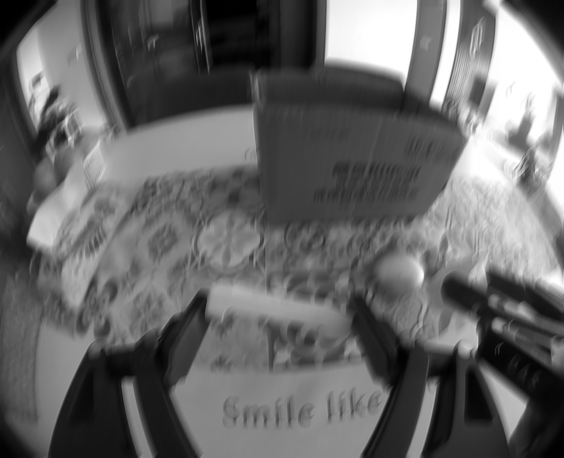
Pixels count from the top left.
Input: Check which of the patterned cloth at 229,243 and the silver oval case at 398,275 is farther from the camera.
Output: The patterned cloth
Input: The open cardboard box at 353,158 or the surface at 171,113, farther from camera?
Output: The surface at 171,113
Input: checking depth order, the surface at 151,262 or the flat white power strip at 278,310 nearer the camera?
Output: The flat white power strip at 278,310
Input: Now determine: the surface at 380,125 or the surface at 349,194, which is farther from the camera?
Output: The surface at 349,194
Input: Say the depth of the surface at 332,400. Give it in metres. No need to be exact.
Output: 0.15 meters
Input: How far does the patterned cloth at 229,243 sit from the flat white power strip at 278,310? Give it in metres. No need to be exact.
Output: 0.17 meters
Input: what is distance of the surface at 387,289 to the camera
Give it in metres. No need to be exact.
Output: 0.20 meters
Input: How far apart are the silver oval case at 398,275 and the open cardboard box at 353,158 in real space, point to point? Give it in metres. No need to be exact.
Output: 0.12 meters
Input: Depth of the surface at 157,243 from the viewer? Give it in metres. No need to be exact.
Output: 0.26 meters
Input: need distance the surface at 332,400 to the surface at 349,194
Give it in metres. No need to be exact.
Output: 0.21 meters
